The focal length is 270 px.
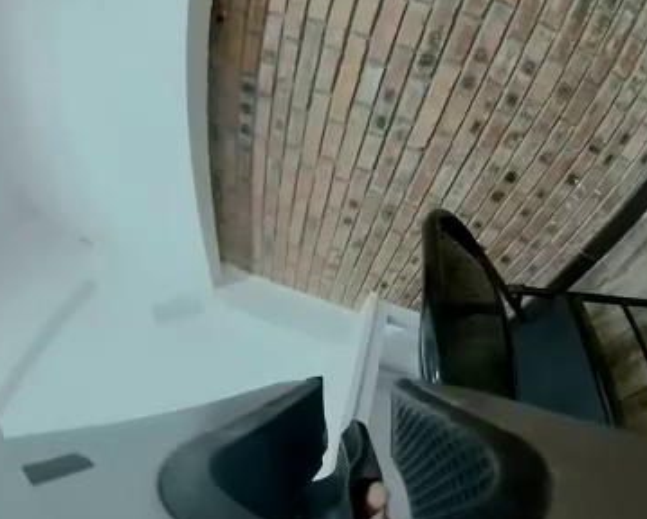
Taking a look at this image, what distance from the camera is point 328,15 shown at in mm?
512

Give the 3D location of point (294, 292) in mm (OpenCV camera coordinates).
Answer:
(-138, 159, 1296)

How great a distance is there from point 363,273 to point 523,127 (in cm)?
74.5

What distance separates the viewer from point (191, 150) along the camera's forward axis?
2.440 feet

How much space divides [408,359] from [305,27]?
128.1cm

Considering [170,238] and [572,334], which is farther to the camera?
[170,238]

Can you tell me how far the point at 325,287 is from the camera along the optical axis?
3.965ft

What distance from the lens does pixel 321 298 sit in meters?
1.28

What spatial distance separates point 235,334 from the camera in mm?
1177

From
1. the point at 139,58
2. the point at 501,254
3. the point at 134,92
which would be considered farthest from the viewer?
the point at 501,254

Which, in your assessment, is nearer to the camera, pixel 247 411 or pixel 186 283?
pixel 247 411

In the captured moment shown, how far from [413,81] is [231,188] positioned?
2.347 ft

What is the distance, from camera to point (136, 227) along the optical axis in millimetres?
1098

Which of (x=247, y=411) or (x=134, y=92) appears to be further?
(x=134, y=92)

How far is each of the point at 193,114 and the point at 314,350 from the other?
992mm

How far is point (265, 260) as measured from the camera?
47.52 inches

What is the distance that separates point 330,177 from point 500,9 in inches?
24.80

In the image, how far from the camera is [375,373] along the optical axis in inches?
26.51

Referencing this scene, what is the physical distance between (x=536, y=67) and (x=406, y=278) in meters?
0.80

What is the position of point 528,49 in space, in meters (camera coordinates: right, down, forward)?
(0.449, -0.474, 0.410)

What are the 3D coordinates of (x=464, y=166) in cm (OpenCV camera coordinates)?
(38.1, -25.4, 65.9)

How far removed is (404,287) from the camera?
105.5 centimetres

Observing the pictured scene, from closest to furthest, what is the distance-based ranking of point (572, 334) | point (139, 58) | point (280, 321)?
point (572, 334) < point (139, 58) < point (280, 321)
